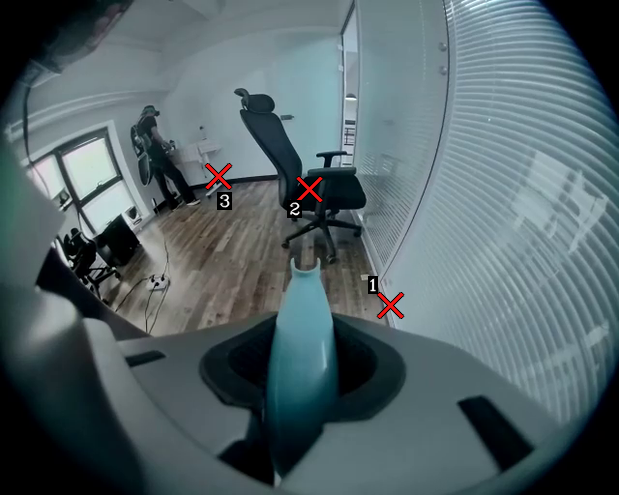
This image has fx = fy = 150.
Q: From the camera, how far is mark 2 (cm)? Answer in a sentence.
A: It's roughly 98.4 cm from the lens.
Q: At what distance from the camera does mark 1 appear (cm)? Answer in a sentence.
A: Its depth is about 74.3 cm.
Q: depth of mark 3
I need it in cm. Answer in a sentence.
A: It's roughly 245.7 cm from the lens.
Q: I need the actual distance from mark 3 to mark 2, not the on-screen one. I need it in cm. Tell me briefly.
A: About 251.5 cm apart.
